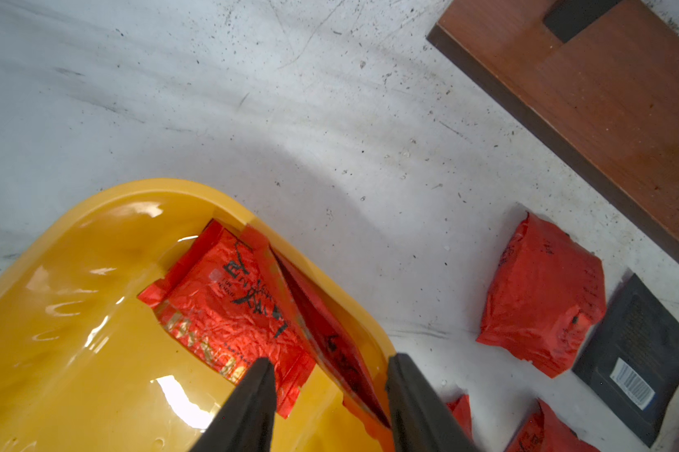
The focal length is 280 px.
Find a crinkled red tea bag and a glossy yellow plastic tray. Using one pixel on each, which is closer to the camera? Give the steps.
Crinkled red tea bag: pixel (545, 299), depth ≈ 17.3 cm
Glossy yellow plastic tray: pixel (69, 383), depth ≈ 15.0 cm
Compare the depths: 15.0 < 17.3
Closer to the camera: glossy yellow plastic tray
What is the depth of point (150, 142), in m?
0.175
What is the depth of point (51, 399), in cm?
14.8
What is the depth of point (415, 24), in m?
0.216
